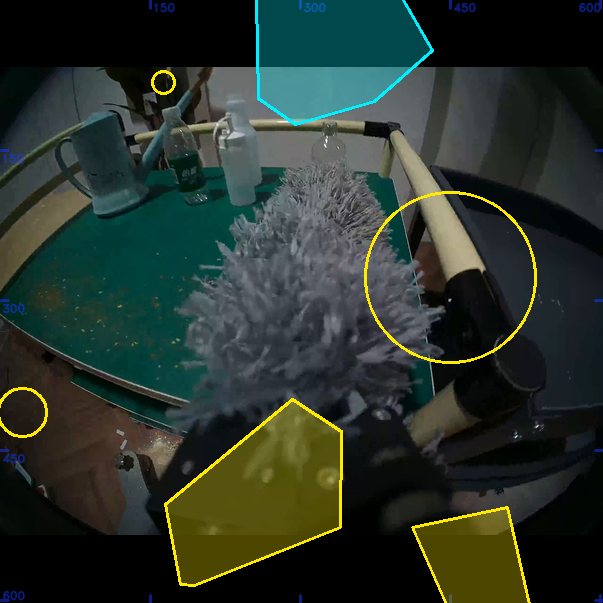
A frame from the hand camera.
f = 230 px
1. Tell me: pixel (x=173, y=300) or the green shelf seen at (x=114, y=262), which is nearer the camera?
pixel (x=173, y=300)
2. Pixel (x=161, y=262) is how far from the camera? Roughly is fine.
33 centimetres
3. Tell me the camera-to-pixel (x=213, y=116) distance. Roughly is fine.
133 centimetres
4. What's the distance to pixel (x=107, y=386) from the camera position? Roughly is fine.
50 centimetres
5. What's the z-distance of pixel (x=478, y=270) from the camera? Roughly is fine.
12 centimetres
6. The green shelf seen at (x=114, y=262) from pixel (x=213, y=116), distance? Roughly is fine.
154 centimetres
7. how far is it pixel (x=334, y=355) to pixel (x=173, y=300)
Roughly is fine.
27 centimetres
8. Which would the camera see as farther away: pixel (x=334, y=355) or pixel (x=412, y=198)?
pixel (x=412, y=198)
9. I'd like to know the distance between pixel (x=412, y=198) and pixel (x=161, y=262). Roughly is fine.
159 centimetres
